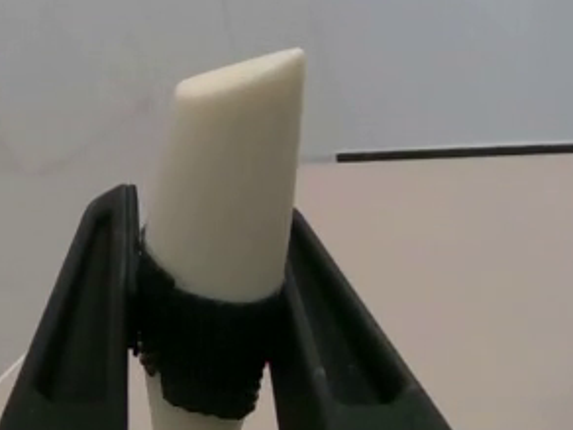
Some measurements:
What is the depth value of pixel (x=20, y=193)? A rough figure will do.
Roughly 75 centimeters
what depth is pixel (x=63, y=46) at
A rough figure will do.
Roughly 84 centimeters
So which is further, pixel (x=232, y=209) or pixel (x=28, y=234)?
Pixel (x=28, y=234)
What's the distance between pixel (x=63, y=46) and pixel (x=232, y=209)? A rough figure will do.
Roughly 84 centimeters
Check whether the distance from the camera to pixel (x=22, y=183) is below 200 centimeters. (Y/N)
Y
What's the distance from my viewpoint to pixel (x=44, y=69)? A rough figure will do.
Roughly 80 centimeters
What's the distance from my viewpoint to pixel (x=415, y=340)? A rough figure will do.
Roughly 67 centimeters
